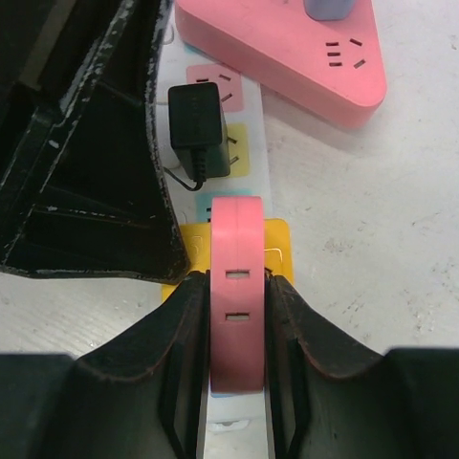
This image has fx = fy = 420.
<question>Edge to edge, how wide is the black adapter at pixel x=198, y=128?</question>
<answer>It's about 28 mm across.</answer>
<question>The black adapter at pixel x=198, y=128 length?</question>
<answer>49 mm, roughly.</answer>
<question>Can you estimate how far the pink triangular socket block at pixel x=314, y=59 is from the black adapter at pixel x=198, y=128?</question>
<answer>About 83 mm apart.</answer>
